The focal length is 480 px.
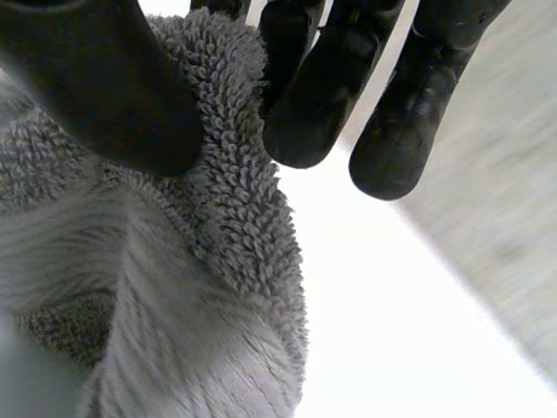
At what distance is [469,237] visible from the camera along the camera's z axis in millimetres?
619

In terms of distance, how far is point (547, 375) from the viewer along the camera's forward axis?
0.58m

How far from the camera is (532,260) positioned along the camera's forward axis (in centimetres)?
58.6

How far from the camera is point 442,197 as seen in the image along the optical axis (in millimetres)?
634

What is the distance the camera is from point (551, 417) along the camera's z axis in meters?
0.51

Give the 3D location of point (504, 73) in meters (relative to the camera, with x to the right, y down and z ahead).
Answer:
(0.274, -0.166, 0.598)

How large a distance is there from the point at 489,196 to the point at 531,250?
7.7cm

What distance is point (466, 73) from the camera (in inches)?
24.36

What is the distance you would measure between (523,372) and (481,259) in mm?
136

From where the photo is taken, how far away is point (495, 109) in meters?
0.60

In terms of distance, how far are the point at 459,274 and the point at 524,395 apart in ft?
0.53

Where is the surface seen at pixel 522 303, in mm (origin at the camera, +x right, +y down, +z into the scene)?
(287, 112, 592)

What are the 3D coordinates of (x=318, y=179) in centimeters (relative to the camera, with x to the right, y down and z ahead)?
(4.2, -3.3, 52.5)

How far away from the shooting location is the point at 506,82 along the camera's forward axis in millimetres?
597

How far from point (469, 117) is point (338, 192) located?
216 mm

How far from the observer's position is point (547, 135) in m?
0.58
